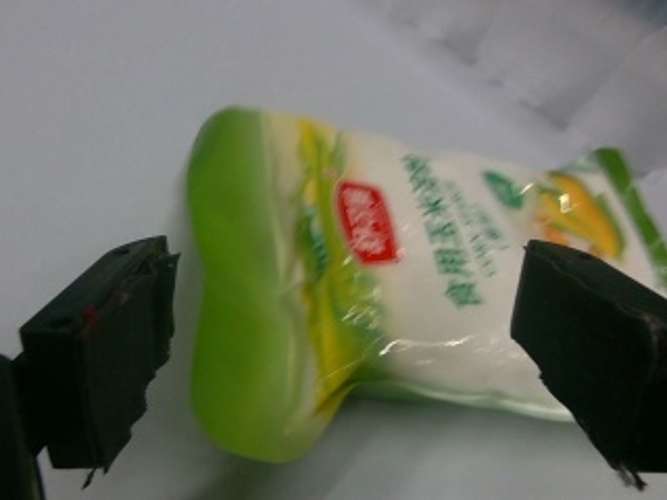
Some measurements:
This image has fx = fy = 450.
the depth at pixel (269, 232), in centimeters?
14.7 centimeters.
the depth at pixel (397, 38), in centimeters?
31.1 centimeters.
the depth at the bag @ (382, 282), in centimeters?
13.7 centimeters.
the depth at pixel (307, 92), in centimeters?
24.8 centimeters.
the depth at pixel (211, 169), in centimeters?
17.3 centimeters.
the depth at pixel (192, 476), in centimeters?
12.6 centimeters.
